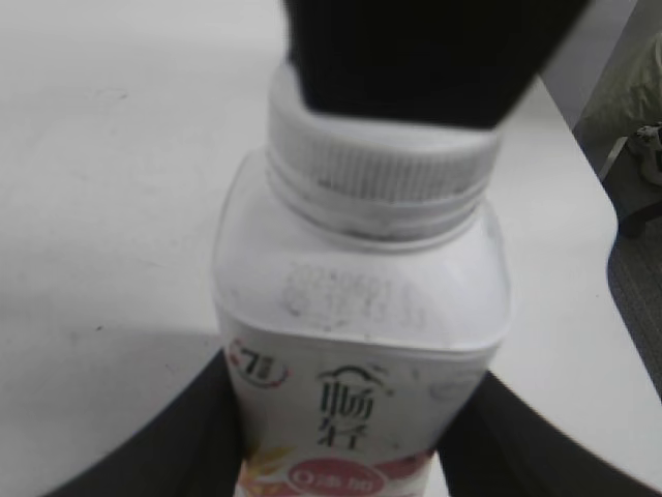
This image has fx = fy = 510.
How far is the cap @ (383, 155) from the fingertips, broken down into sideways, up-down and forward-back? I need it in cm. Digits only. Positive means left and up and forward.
-0.5, +6.1, -3.0
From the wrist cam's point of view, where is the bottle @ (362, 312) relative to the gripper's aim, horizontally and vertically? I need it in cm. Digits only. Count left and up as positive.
-0.2, +3.6
